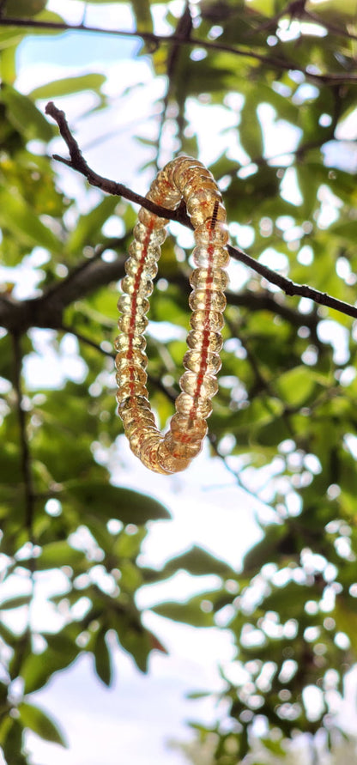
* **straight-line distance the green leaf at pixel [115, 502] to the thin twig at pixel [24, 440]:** 6.2 cm
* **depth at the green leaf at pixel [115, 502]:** 59.4 cm
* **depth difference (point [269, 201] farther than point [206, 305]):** 24.8 cm
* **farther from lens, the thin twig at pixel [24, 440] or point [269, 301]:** Point [269, 301]
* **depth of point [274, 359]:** 74.3 cm
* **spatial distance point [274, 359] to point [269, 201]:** 11.5 cm
